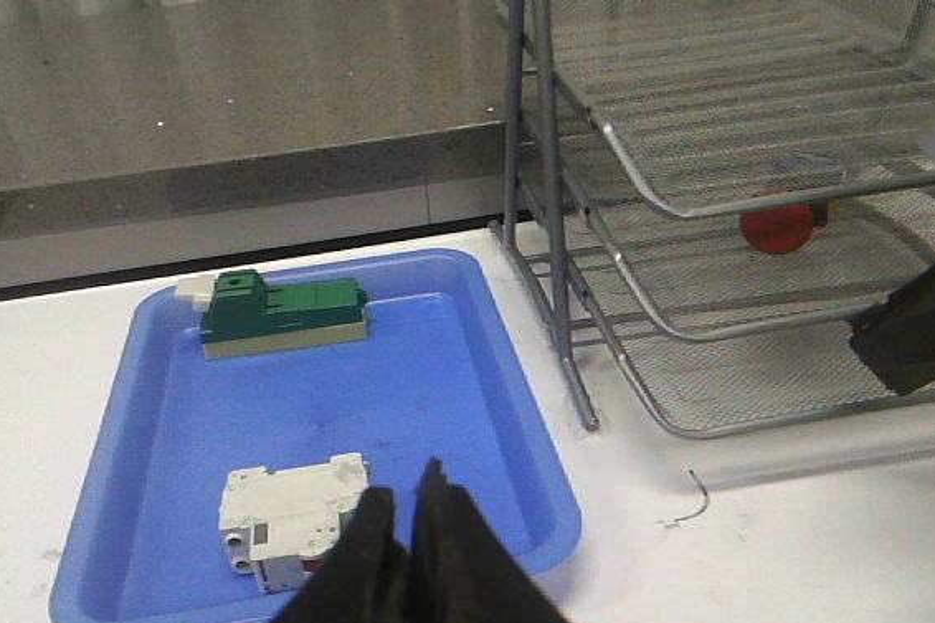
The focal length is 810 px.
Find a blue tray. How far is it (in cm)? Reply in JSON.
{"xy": [436, 387], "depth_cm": 53.7}
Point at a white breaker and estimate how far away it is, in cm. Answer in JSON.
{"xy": [281, 519], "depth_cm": 40.5}
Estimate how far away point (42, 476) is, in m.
0.507
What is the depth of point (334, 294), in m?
0.587
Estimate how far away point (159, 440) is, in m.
0.520
